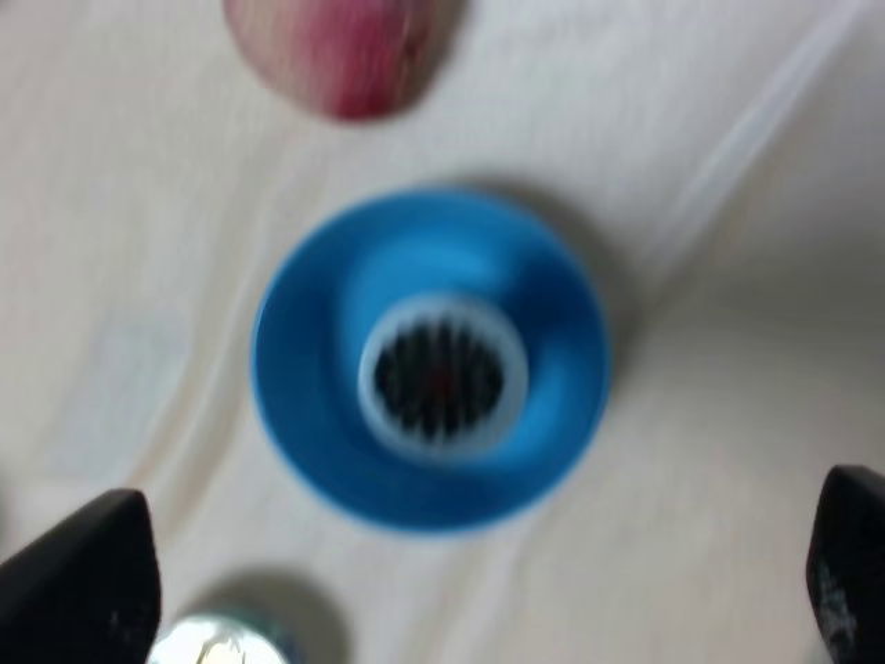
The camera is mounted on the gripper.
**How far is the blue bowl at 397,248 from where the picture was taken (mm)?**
300 mm from the camera.

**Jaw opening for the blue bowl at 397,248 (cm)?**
Somewhere near 11.1 cm.

